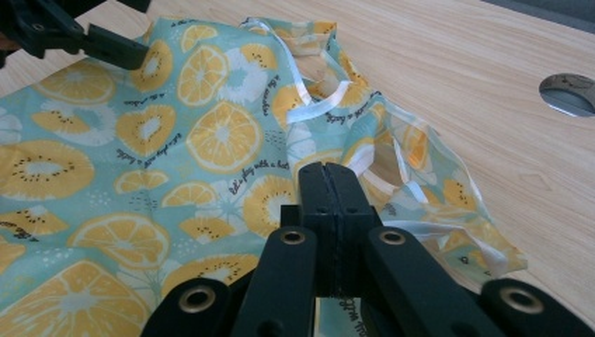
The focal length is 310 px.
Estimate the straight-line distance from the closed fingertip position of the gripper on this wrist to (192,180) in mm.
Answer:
134

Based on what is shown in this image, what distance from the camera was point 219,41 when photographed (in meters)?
0.225

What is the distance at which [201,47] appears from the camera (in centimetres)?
22.9

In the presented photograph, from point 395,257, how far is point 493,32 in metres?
0.332

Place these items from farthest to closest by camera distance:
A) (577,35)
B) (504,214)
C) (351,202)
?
(577,35) → (504,214) → (351,202)

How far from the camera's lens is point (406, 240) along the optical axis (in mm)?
71

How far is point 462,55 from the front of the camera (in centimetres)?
29.1

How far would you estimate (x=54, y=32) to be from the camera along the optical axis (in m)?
0.215

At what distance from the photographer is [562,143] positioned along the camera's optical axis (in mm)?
229

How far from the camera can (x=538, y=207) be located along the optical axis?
0.208 meters

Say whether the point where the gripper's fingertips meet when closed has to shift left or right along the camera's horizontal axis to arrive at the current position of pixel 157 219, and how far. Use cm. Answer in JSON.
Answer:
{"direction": "left", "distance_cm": 10.7}

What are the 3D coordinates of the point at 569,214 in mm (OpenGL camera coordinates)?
(183, -30, -202)

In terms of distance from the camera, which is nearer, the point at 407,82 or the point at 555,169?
the point at 555,169

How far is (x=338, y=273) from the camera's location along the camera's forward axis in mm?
82

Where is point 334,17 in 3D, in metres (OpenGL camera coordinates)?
(0.044, 0.174, -0.348)

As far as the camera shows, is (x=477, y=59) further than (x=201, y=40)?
Yes

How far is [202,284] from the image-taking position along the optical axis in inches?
2.37

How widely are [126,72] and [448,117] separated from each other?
0.913 ft

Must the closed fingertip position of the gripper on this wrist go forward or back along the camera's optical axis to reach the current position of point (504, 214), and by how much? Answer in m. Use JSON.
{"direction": "forward", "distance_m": 0.096}

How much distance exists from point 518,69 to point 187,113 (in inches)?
11.42

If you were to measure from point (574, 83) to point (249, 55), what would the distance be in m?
0.273

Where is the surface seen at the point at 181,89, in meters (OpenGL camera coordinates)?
(-0.089, 0.062, -0.235)

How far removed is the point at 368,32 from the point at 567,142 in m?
0.204

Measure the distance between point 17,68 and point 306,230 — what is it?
19.04 inches

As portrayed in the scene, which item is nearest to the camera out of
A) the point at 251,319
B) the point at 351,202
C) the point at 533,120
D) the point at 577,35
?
the point at 251,319

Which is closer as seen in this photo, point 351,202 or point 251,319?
point 251,319

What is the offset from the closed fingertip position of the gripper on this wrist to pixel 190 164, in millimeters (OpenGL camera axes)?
(-86, 11, -109)
